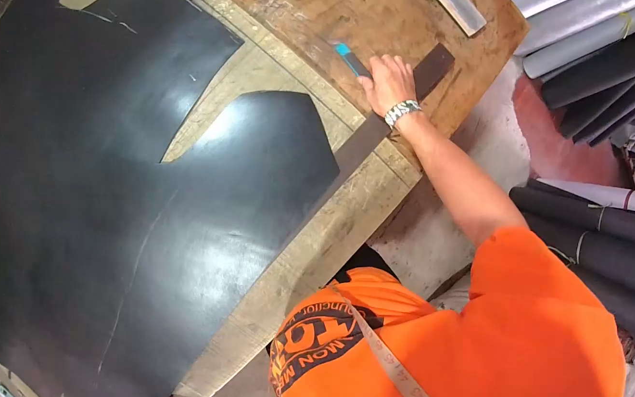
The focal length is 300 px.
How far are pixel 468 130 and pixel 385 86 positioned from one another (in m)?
1.203

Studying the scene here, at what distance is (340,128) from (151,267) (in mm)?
441

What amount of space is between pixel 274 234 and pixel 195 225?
0.145 meters

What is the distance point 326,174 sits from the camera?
514 millimetres

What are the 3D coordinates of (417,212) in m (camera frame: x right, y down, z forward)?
(0.489, 0.071, 1.396)

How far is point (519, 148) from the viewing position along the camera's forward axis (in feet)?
4.811

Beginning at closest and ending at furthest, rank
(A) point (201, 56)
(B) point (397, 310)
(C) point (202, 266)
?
(B) point (397, 310), (A) point (201, 56), (C) point (202, 266)

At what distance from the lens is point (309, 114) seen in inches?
19.63

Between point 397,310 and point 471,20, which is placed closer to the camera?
point 397,310

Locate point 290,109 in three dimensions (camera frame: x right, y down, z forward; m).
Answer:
(-0.048, -0.154, 0.495)

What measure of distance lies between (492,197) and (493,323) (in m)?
0.205

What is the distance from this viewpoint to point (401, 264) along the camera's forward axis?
145.4cm

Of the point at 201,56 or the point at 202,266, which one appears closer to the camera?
the point at 201,56

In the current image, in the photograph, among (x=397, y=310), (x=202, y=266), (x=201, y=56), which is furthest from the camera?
(x=202, y=266)

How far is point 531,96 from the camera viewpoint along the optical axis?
1403mm

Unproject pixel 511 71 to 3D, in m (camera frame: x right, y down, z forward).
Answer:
(1.174, -0.775, 1.401)

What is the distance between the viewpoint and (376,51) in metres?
0.513

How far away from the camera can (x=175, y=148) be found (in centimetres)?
47.7

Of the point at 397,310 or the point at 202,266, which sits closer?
the point at 397,310

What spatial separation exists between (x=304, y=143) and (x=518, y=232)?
1.186 feet

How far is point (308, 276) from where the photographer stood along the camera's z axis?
20.96 inches

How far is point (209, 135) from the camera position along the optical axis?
48.1cm

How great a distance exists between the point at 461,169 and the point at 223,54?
43.3 cm
